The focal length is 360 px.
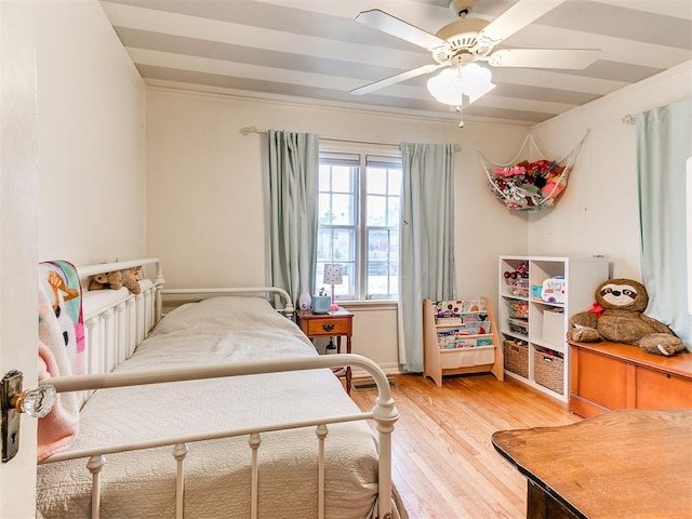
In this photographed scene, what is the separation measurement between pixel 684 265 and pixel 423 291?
1788 millimetres

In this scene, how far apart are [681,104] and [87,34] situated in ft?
11.1

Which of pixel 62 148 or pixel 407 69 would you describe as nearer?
pixel 62 148

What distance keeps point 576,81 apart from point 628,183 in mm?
853

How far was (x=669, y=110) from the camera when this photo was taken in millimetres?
2406

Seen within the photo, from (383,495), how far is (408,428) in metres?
1.52

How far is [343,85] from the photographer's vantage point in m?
2.67

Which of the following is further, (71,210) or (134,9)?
(134,9)

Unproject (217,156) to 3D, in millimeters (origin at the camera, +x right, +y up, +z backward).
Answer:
(-1019, 821, -2887)

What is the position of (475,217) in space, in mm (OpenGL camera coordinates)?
(1254, 404, -3523)

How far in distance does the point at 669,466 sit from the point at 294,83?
276 cm

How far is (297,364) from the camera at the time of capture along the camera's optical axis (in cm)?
92

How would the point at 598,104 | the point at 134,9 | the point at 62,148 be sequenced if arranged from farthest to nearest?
the point at 598,104, the point at 134,9, the point at 62,148

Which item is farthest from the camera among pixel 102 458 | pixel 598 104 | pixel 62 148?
pixel 598 104

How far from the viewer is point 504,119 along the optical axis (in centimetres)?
343

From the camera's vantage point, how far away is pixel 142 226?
264 cm

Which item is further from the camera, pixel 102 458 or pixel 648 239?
pixel 648 239

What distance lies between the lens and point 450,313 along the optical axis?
3.31 metres

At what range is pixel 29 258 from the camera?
0.51 m

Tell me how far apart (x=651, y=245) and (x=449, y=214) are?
1.47 m

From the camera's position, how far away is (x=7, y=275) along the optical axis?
1.47 feet

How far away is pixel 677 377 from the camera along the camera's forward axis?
6.64 feet

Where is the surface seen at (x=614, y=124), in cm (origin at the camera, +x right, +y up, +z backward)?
(209, 105, -283)
